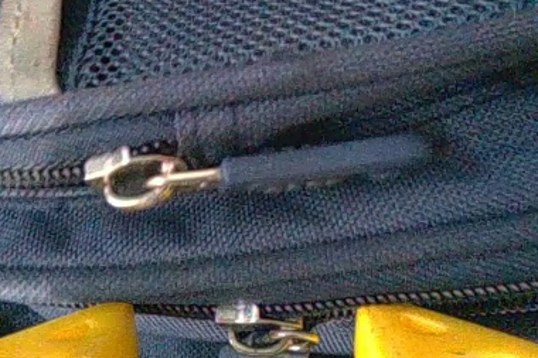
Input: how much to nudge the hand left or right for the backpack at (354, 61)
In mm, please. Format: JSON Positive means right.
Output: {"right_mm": 14}
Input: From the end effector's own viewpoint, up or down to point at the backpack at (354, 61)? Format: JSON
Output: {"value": "up"}
